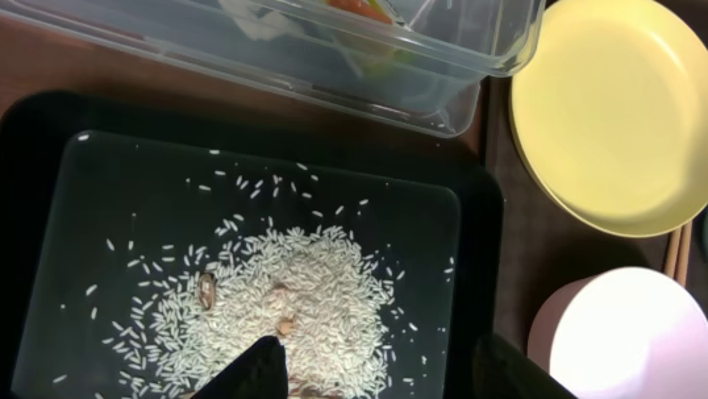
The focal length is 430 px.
1. To grab the black tray at pixel [70, 186], do I steer left or right?
left
2. Do I correct left or right to get aligned with the white bowl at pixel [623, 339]?
right
3. Is the fingertip distance to the pale yellow plate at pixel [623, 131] shorter than 20 centimeters?
no
4. After a 30 centimeters push forward along its pointing axis, is the end effector still shy of the black tray at pixel [70, 186]?
no
